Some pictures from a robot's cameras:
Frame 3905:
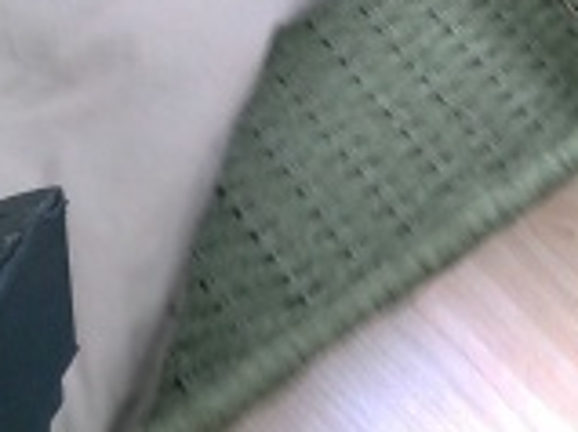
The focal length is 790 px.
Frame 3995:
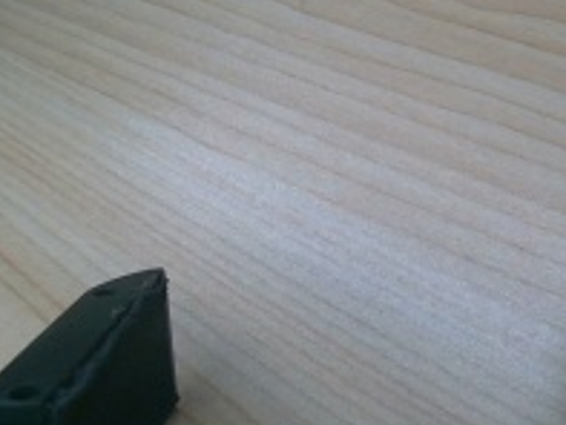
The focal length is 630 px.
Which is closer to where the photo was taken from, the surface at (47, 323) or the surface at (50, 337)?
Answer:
surface at (50, 337)
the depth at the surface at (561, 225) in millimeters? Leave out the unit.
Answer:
117
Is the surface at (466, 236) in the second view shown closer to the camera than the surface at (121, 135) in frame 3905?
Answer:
yes
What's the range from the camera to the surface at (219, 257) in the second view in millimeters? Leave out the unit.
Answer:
121
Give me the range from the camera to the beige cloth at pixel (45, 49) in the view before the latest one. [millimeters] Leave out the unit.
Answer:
219
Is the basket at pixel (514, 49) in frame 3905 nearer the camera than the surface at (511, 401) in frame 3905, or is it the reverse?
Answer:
surface at (511, 401) in frame 3905
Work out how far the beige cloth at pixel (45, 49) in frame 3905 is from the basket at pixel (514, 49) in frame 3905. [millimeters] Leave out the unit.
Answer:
212
